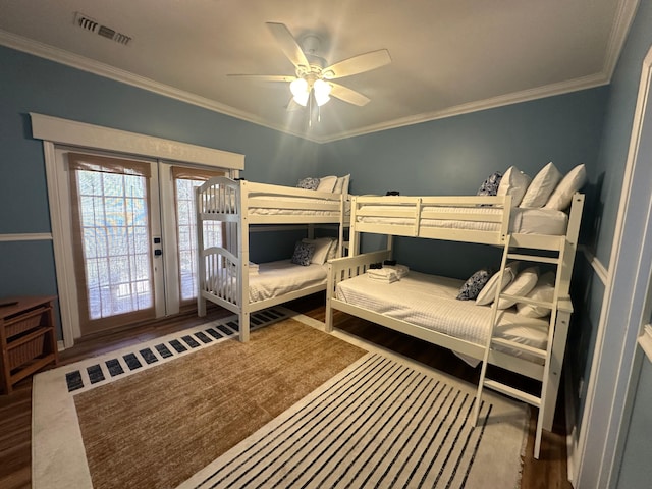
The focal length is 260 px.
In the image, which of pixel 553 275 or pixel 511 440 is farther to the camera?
pixel 553 275

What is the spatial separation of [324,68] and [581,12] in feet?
5.41

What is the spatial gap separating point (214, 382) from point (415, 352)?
6.07 feet

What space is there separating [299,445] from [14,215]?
9.65 feet

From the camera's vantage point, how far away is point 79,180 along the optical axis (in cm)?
254

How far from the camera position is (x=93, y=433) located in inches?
62.1

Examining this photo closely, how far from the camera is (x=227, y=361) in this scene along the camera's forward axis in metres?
2.34

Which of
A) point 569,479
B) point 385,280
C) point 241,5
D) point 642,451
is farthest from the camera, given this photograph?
point 385,280

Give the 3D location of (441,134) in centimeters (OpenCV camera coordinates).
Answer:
(149, -141, 334)

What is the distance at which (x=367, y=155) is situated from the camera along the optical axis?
409 cm

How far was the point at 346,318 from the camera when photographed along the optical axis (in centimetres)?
336

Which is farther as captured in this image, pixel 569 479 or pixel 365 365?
pixel 365 365

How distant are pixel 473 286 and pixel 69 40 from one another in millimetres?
4042

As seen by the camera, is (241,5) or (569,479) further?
(241,5)

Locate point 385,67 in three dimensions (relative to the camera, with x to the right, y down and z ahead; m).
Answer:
(0.53, -1.58, 2.33)

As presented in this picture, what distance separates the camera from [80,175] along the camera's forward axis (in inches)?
100

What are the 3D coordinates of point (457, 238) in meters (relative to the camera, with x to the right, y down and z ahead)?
(1.19, -0.05, 2.34)

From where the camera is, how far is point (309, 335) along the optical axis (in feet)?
9.32

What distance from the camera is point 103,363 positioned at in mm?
2264

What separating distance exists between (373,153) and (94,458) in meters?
4.17

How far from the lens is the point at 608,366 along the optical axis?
1.14 metres

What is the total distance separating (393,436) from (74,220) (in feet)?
11.0

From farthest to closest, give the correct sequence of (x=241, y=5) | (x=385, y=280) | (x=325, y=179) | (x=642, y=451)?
(x=325, y=179), (x=385, y=280), (x=241, y=5), (x=642, y=451)
